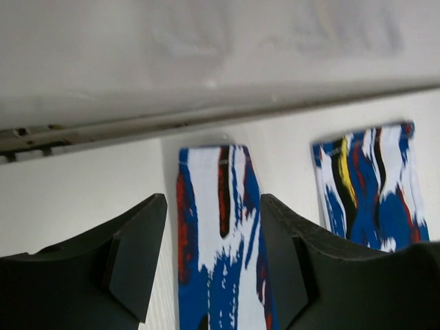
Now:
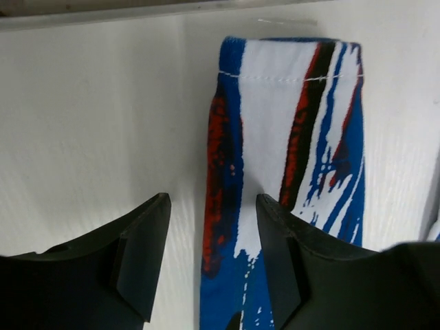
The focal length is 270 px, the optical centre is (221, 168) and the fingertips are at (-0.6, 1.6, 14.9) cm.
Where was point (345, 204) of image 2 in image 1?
[257, 227]
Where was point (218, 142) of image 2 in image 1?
[181, 196]
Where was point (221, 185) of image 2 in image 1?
[185, 222]
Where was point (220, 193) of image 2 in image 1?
[185, 226]
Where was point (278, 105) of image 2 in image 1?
[210, 176]
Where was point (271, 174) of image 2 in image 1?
[212, 213]
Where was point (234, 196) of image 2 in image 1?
[194, 228]
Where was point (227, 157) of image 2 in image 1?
[187, 205]
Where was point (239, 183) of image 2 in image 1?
[195, 219]
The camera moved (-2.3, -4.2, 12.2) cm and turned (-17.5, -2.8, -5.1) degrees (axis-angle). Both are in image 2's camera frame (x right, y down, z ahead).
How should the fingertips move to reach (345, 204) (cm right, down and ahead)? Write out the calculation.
In image 1: (257, 227)
Lens distortion: small
With the camera's turn undone = (257, 227) rotated by (17.5, 2.8, 5.1) degrees = (268, 147)
Shift in x = 268 − 345 = -77 px
Pixels from centre = 268 − 221 = 47 px
Depth = (focal length × move right − pixels from centre × move ahead) ÷ shift = (270 × (-2.3) − 47 × 12.2) ÷ (-77) = (-621 − 573.4) ÷ (-77) = -1194.4 ÷ (-77) = 15.5 cm
Right of the camera = (x − centre x) × depth ÷ focal length = (345 − 221) × 15.5 ÷ 270 = 7.1 cm
Down from the camera = (y − centre y) × depth ÷ focal length = (204 − 168) × 15.5 ÷ 270 = 2.1 cm
Offset = (right, down, depth) − fingertips = (7.1, 2.1, 15.5) − (-0.6, 1.6, 14.9) = (7.7, 0.5, 0.6) cm
Between the fingers? no
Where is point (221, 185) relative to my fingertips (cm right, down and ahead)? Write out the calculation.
In image 1: (185, 222)
Lens distortion: small
With the camera's turn undone = (185, 222) rotated by (17.5, 2.8, 5.1) degrees = (198, 136)
Shift in y = 136 − 185 = -49 px
Pixels from centre = 136 − 168 = -32 px
Depth = (focal length × move down − pixels from centre × move ahead) ÷ shift = (270 × (-4.2) − (-32) × 12.2) ÷ (-49) = (-1134 − (-390.4)) ÷ (-49) = -743.6 ÷ (-49) = 15.2 cm
Right of the camera = (x − centre x) × depth ÷ focal length = (221 − 221) × 15.2 ÷ 270 = 0.0 cm
Down from the camera = (y − centre y) × depth ÷ focal length = (185 − 168) × 15.2 ÷ 270 = 1.0 cm
Offset = (right, down, depth) − fingertips = (0.0, 1.0, 15.2) − (-0.6, 1.6, 14.9) = (0.6, -0.6, 0.3) cm
Between the fingers? maybe
